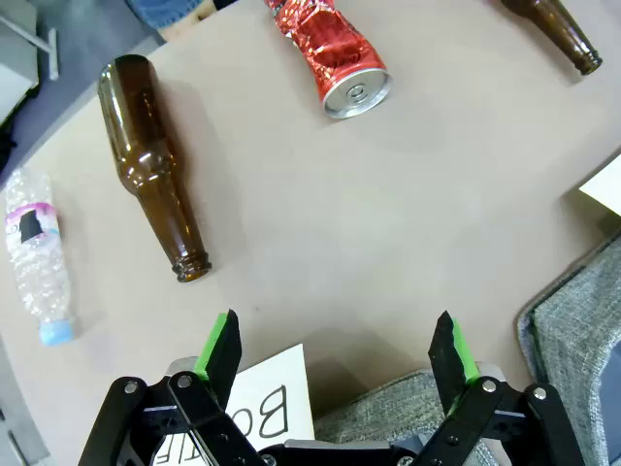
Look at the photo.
how much deeper in the frame is pixel [41, 62] than the small plastic bottle at [34, 252] 99.7 cm
Please determine how far apart the small plastic bottle at [34, 252] and the red can at [335, 53] are. 29.9 cm
quick check: pixel [267, 219] or pixel [248, 416] closer to cam? pixel [248, 416]
How far away from the viewer does the red can at [335, 53] sit? 21.0 cm
Distance of pixel [571, 203] from the lens? 21.7 cm
Give me the depth of pixel [157, 167]. 22.9 cm
Could you estimate how far pixel [273, 173] is from the camera? 25.6 cm
Is pixel [31, 187] less than 12 cm from the camera? (yes/no) no
